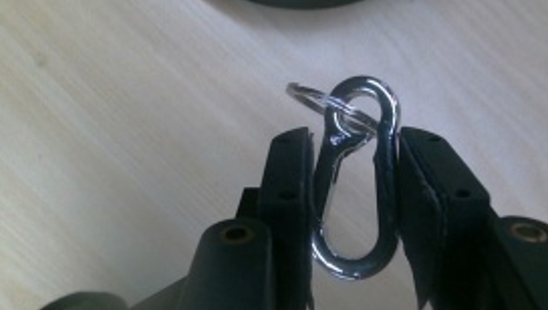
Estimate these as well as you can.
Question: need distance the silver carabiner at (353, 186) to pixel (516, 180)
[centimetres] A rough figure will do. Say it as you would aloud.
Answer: Seven centimetres

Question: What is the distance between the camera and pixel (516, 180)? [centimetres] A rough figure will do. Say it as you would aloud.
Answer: Eighteen centimetres

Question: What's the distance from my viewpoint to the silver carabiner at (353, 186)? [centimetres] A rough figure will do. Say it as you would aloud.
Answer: Eighteen centimetres

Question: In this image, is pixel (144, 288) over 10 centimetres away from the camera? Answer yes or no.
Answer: Yes

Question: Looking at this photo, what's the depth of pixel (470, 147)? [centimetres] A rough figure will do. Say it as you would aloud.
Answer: Eighteen centimetres

